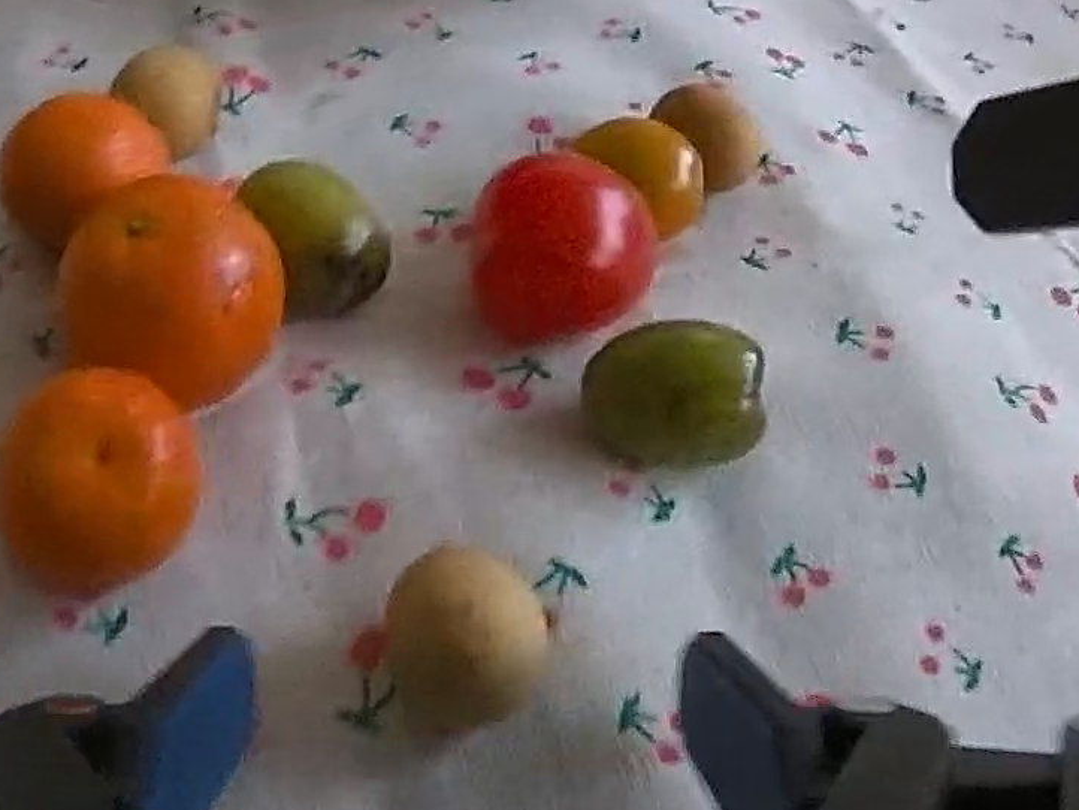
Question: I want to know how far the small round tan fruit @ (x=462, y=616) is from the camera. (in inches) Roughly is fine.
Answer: I'd say 6 inches.

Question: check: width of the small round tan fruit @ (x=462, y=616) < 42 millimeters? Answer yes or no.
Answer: Yes

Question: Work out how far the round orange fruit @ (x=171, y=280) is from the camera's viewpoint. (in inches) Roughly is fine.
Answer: 7 inches or so.

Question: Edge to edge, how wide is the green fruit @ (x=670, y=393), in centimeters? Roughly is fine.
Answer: 3 centimeters, roughly.

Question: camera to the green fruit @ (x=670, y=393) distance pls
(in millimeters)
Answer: Close to 198 millimeters.

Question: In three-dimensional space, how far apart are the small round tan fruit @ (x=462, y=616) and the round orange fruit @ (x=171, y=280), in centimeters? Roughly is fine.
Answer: 8 centimeters

